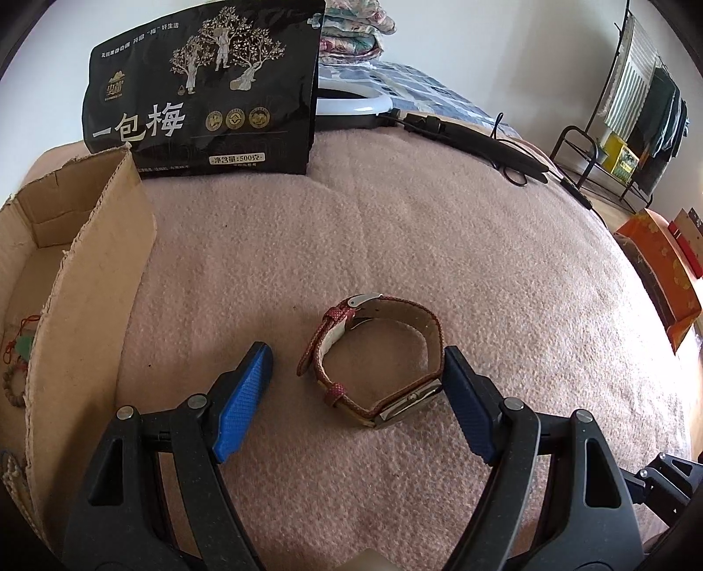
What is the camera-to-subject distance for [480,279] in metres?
0.160

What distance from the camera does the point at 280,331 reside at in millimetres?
121

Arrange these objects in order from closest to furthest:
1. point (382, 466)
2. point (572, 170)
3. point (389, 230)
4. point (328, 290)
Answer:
point (382, 466), point (328, 290), point (389, 230), point (572, 170)

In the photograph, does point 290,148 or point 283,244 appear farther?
point 290,148

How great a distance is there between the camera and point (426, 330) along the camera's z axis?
4.86 inches

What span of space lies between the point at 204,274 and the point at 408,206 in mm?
148

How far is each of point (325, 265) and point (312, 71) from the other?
0.464 ft

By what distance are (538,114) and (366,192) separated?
1.977 m

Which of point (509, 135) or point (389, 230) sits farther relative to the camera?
point (509, 135)

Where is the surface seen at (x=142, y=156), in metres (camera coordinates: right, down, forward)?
(-0.183, -0.106, 0.166)

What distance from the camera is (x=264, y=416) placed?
96mm

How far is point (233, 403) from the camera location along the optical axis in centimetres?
7.3

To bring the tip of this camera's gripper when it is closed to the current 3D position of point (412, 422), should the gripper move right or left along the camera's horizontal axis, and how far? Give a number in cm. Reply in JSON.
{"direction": "right", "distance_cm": 2.6}

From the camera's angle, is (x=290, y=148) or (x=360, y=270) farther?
(x=290, y=148)

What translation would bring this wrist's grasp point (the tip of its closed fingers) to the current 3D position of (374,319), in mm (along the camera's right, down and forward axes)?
(11, -14, 0)

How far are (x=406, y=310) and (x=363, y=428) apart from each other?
5.7 cm

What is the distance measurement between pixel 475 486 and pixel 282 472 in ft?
0.271

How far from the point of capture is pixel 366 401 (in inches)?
4.22

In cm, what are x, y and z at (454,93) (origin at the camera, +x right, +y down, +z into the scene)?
(34.5, -61.8, 71.4)

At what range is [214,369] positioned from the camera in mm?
104

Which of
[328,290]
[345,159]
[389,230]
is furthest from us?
[345,159]

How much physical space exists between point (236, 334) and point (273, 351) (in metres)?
0.020

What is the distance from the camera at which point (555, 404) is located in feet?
0.360

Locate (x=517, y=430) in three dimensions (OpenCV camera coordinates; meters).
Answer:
(0.047, 0.043, 0.057)

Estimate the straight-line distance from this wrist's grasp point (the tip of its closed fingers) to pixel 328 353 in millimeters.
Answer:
16

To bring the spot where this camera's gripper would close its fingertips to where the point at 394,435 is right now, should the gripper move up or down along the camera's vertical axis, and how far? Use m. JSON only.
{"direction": "down", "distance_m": 0.031}

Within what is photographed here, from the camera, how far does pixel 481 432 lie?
2.60 inches
